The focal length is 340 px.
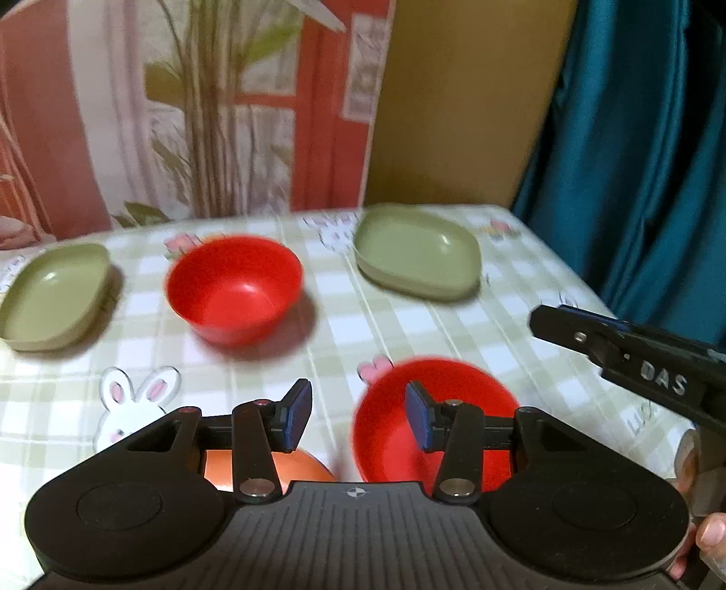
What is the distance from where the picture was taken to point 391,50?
1.204 ft

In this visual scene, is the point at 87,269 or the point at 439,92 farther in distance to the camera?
the point at 439,92

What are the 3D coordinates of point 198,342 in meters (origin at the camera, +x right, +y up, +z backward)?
(-0.136, -0.033, -0.270)

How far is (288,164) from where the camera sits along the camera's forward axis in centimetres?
42.9

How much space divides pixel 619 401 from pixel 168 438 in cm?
40.0

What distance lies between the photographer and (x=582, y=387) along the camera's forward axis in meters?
0.287

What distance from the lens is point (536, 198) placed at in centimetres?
55.0

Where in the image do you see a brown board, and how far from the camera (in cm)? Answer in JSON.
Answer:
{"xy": [463, 100], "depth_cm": 43.8}

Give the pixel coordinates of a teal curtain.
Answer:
(645, 150)

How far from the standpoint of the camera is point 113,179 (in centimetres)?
35.5

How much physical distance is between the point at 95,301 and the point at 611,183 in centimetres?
71.0

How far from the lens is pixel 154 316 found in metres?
0.281

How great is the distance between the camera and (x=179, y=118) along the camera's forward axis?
1.089 feet

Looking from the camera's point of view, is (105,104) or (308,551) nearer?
(308,551)

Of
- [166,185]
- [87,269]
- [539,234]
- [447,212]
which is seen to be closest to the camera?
[87,269]

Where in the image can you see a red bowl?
(389,435)

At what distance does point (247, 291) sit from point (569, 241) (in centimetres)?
53.2

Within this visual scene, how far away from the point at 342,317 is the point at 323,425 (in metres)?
0.112

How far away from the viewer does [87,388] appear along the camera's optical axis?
21.2 centimetres

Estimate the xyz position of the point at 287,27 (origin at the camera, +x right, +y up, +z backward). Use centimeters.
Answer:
(-7.9, 32.0, -28.9)

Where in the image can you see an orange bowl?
(301, 467)

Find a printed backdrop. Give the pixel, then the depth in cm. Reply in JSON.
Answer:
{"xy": [182, 105], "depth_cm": 32.0}
